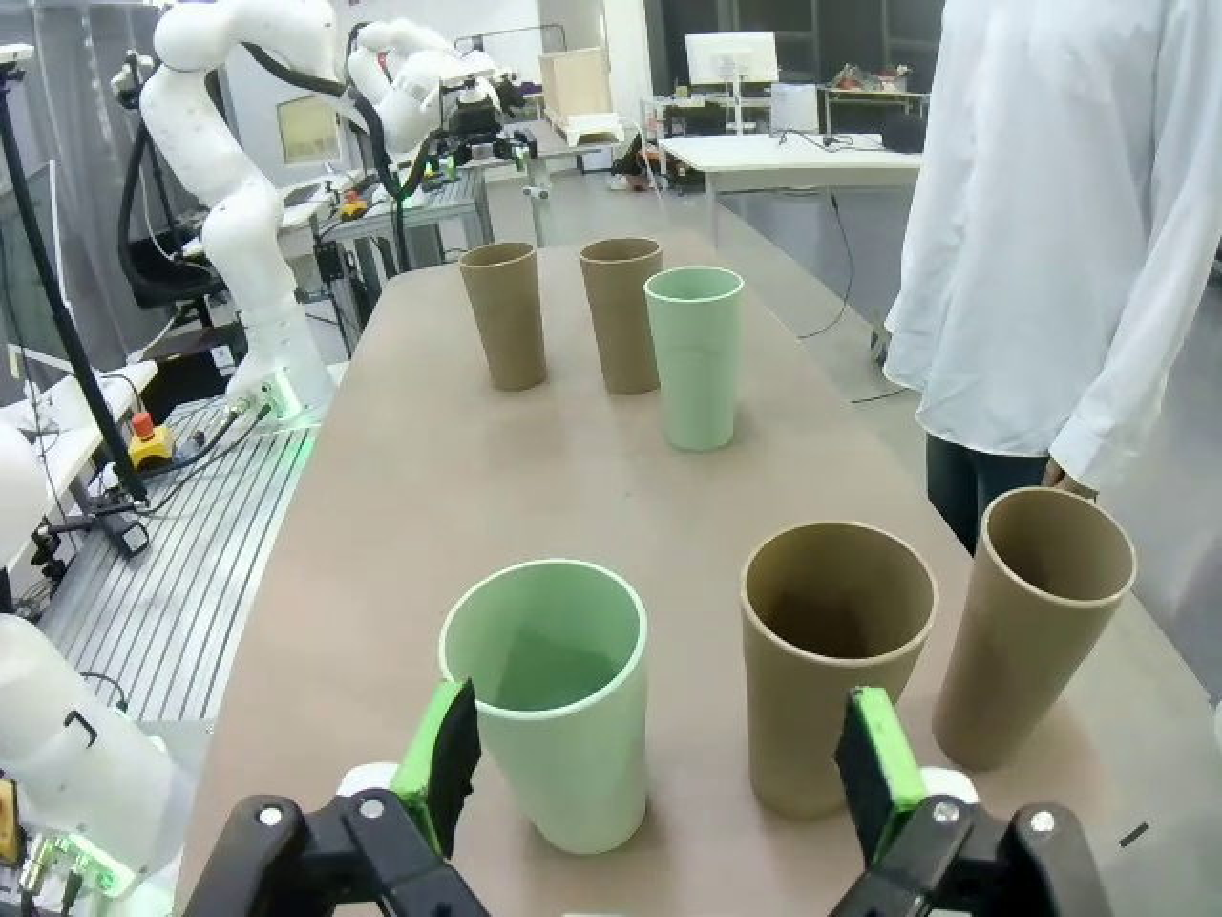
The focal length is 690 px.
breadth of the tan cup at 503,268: 7.3 cm
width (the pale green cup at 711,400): 7.2 cm
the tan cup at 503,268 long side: 17.6 cm
